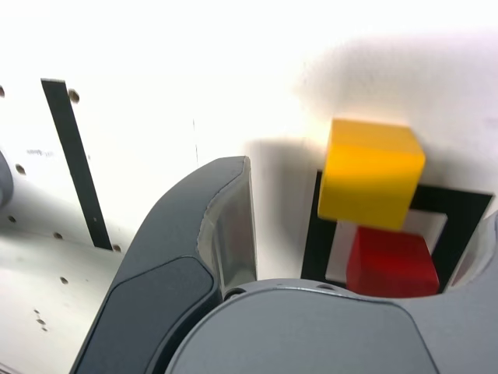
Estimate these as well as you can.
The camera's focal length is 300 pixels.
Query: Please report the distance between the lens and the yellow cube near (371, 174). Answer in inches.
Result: around 5 inches
